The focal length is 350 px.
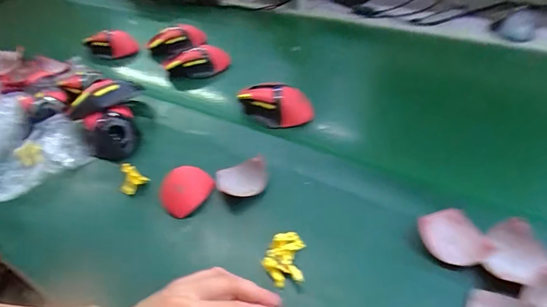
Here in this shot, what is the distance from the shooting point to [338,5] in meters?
0.79

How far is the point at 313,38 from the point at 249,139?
1.205ft

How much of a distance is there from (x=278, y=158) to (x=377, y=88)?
0.46 metres

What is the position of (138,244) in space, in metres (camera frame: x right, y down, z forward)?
(-0.164, 0.112, 0.426)

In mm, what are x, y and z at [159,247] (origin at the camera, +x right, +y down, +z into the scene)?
(-138, 114, 422)

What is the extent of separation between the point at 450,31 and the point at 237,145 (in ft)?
1.55

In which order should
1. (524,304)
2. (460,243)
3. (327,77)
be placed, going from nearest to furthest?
1. (524,304)
2. (460,243)
3. (327,77)

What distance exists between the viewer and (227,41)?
90.6 centimetres

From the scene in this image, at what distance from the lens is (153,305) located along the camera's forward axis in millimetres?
271

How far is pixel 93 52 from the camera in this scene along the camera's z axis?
77.5 cm

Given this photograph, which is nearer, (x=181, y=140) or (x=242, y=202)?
(x=242, y=202)

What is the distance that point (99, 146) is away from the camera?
50.5 centimetres

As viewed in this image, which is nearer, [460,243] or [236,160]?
[460,243]

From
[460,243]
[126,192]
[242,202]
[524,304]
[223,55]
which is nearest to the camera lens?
[524,304]

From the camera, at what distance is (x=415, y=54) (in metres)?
0.72

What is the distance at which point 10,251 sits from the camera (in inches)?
16.93

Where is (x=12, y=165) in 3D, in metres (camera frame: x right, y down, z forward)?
(-0.367, 0.017, 0.490)

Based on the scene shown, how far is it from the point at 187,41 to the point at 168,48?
0.04 meters

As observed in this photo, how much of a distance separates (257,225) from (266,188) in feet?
0.14

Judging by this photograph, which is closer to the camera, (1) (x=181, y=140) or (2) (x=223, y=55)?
(1) (x=181, y=140)

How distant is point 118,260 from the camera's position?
0.43 meters

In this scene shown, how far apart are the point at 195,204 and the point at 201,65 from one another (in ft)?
1.06

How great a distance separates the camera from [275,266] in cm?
34.3
